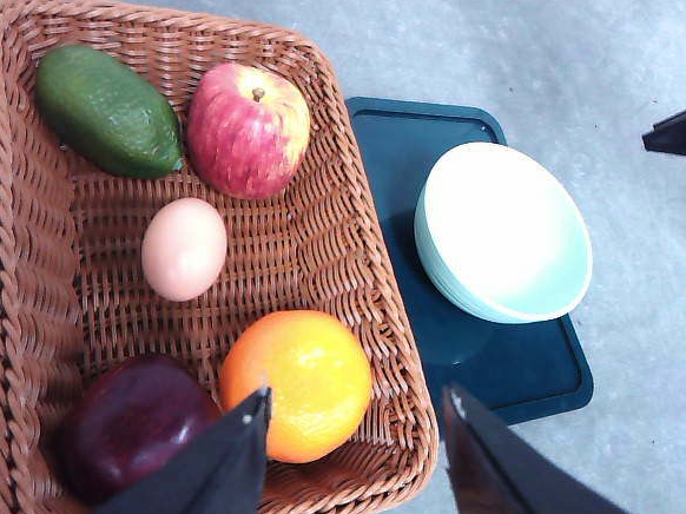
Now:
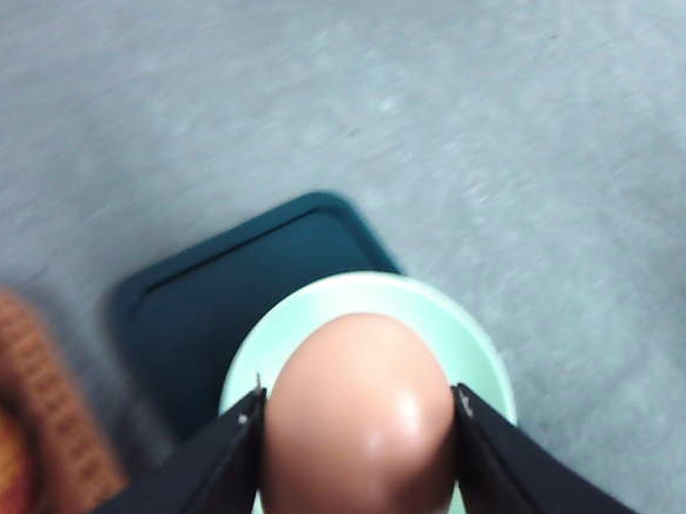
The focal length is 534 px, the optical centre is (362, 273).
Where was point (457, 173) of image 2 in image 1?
[570, 148]
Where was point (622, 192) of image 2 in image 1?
[670, 215]
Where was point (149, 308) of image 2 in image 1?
[360, 122]
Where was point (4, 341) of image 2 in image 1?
[318, 75]
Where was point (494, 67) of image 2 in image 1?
[612, 97]
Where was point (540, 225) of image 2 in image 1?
[612, 207]
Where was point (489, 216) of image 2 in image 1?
[582, 184]
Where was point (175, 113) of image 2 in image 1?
[401, 16]
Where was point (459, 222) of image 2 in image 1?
[562, 177]
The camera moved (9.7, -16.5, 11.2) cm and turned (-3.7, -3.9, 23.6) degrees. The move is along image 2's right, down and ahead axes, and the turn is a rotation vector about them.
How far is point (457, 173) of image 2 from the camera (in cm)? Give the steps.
Match in image 1: (570, 148)
Lens distortion: small
Without the rotation = (570, 148) rotated by (3.7, 3.9, -23.6) degrees = (538, 24)
Parallax in y = 24 - 173 = -149 px
Pixels from centre = 24 - 273 = -249 px
Depth = (focal length × move down - pixels from centre × move ahead) / parallax = (534 × (-16.5) - (-249) × 11.2) / (-149) = (-8811 - (-2788.8)) / (-149) = -6022.2 / (-149) = 40.4 cm
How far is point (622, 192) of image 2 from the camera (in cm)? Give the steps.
Match in image 1: (670, 215)
Lens distortion: small
Without the rotation = (670, 215) rotated by (3.7, 3.9, -23.6) degrees = (665, 44)
Parallax in y = 44 - 192 = -148 px
Pixels from centre = 44 - 273 = -229 px
Depth = (focal length × move down - pixels from centre × move ahead) / parallax = (534 × (-16.5) - (-229) × 11.2) / (-148) = (-8811 - (-2564.8)) / (-148) = -6246.2 / (-148) = 42.2 cm
